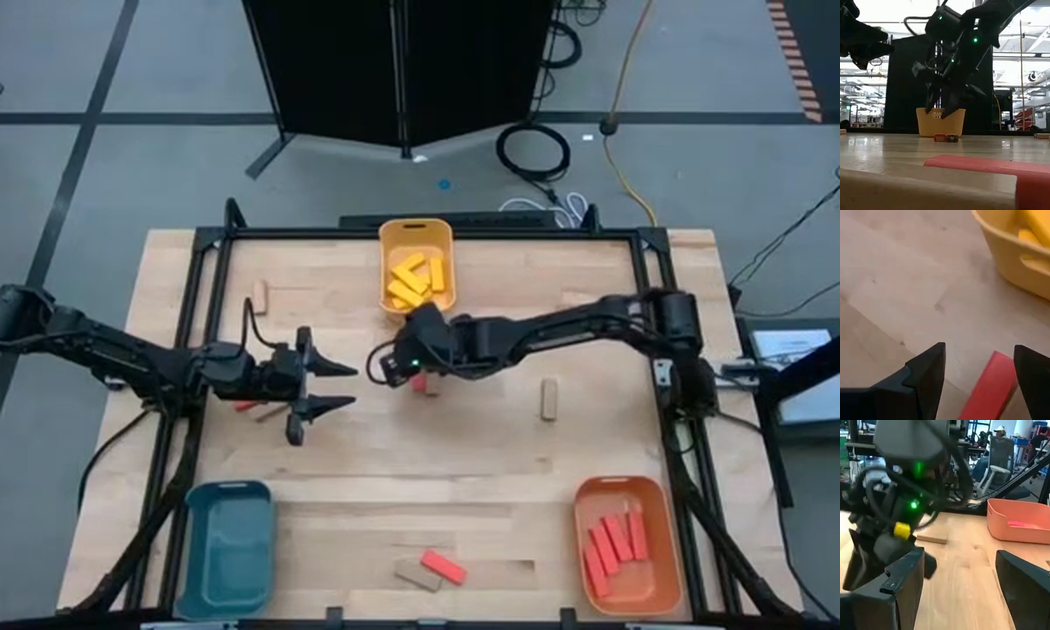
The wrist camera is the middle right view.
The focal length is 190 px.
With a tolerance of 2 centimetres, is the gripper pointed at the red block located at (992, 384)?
No
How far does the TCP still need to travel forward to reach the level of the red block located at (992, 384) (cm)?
2.1 centimetres
